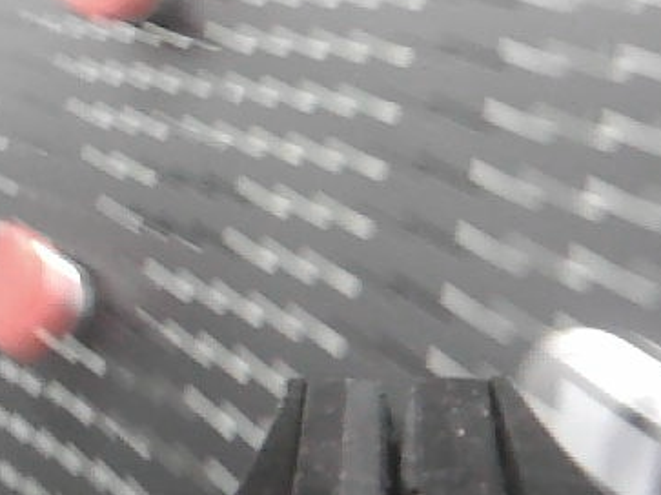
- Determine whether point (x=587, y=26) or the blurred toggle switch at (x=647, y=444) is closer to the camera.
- The blurred toggle switch at (x=647, y=444)
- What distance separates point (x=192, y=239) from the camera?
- 29.0 cm
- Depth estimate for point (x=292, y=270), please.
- 26.2 cm
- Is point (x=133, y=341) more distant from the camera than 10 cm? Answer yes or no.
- Yes
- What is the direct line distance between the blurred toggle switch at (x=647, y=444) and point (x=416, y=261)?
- 7.8 cm
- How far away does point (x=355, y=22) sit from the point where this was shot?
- 25.0 cm
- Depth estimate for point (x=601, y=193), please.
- 20.6 cm
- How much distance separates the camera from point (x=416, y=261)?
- 23.5 cm
